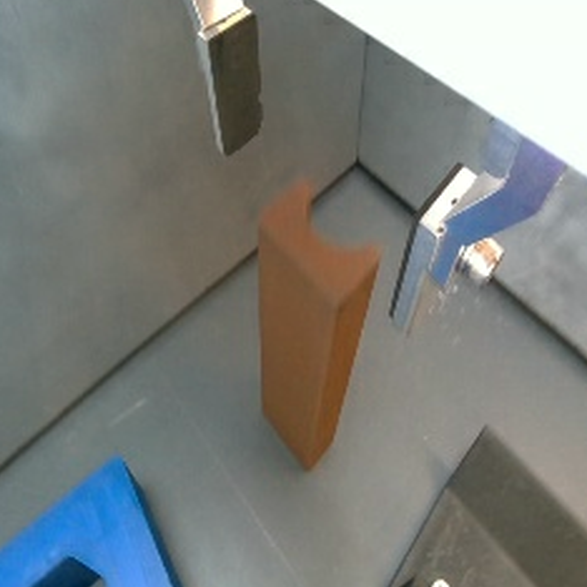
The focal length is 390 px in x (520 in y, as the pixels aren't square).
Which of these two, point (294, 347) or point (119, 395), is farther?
point (119, 395)

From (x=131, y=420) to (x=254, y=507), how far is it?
10.0 centimetres

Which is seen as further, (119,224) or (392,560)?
(119,224)

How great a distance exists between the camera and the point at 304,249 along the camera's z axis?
0.160 metres

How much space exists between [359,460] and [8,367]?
0.777 feet

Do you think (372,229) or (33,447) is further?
(372,229)

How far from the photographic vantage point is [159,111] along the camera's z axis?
0.964 ft

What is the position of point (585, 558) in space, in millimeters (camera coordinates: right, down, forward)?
(167, 113, 222)

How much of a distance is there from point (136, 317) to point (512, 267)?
311 mm

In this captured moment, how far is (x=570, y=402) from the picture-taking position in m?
0.301

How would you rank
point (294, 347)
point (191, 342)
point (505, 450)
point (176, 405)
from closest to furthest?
1. point (294, 347)
2. point (505, 450)
3. point (176, 405)
4. point (191, 342)

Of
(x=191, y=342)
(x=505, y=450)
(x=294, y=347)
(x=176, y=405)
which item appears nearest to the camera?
(x=294, y=347)

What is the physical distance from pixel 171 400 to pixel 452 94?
0.320 m

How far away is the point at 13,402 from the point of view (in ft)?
0.836

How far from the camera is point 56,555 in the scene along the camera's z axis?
0.194 metres

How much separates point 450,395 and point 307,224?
194 mm

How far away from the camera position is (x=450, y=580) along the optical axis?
0.236m

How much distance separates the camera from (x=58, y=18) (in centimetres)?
25.6

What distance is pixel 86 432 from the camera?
0.894 feet

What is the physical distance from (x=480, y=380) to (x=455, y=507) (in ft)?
0.280

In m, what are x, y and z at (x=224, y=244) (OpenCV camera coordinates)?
(-0.058, -0.031, 0.329)

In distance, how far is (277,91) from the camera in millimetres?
348

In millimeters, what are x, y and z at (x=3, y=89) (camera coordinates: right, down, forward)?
(-181, -96, 242)
